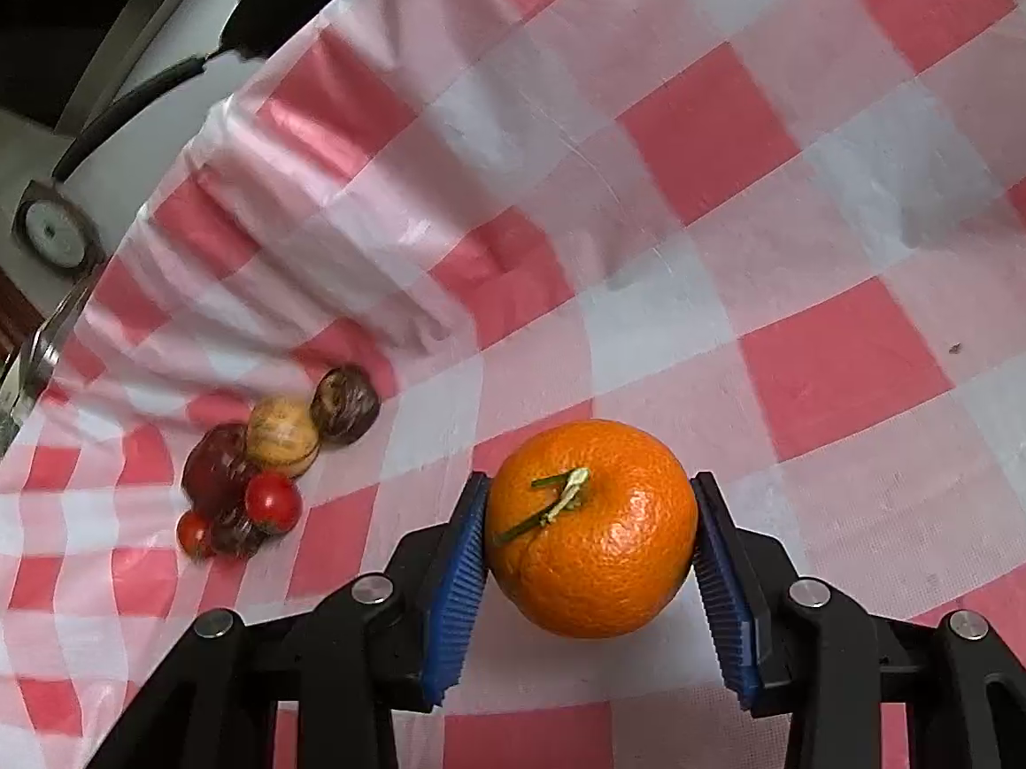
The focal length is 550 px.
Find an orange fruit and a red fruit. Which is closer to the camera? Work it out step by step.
Orange fruit: pixel (590, 555), depth ≈ 9.3 cm
Red fruit: pixel (270, 499), depth ≈ 23.6 cm
Comparison: 9.3 < 23.6
Closer to the camera: orange fruit
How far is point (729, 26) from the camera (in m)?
0.168
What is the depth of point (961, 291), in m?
0.145
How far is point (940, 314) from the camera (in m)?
0.145
